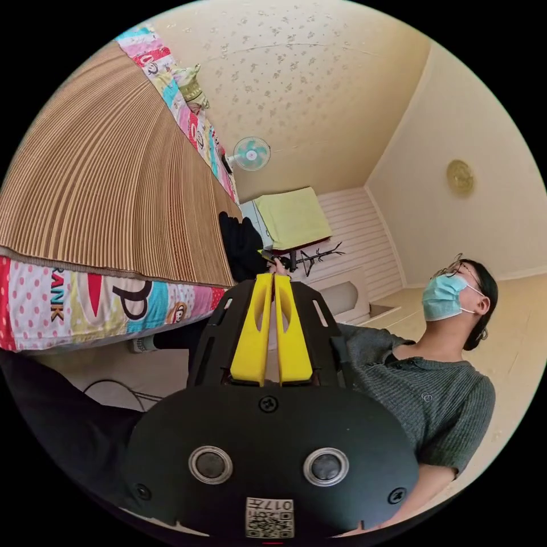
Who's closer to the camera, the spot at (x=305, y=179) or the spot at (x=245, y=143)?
the spot at (x=245, y=143)
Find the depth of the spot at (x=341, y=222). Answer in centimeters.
around 268 centimetres
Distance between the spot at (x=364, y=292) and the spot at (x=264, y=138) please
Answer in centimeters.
around 275 centimetres
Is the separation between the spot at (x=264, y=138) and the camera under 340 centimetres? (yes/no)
yes
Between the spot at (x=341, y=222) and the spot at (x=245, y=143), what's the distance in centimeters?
around 211 centimetres
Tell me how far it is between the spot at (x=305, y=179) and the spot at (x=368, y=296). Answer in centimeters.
around 228 centimetres
